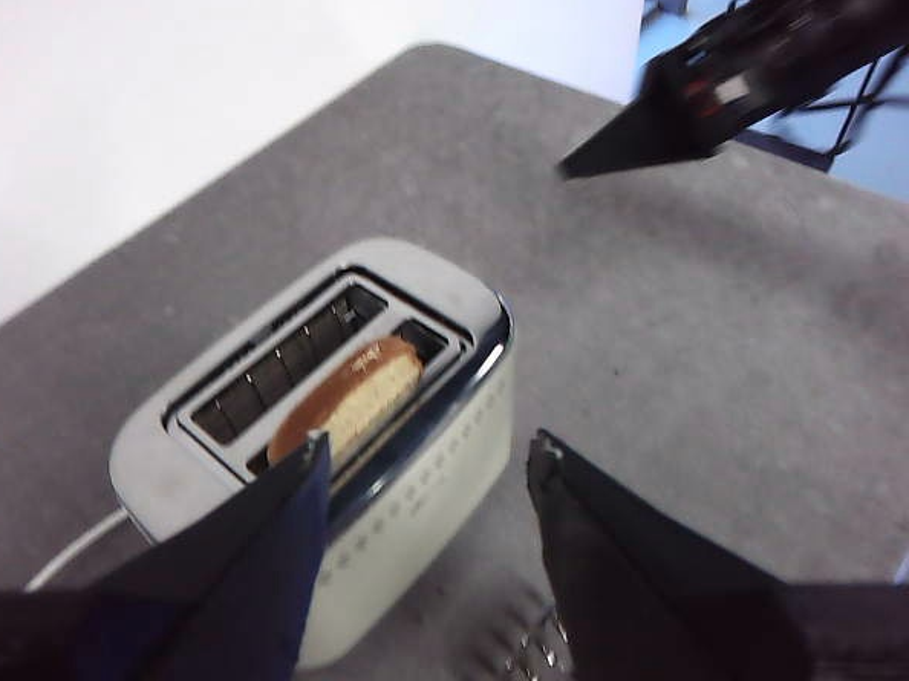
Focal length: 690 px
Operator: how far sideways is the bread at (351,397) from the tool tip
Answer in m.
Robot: 0.042m to the left.
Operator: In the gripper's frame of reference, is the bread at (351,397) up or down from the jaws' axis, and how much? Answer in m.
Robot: 0.097m down.
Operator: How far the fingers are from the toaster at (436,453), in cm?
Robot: Approx. 28.7cm.
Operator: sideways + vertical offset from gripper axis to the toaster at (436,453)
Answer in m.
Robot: 0.004m to the right, 0.151m down.
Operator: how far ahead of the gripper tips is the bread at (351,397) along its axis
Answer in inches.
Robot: Approx. 8.4in.
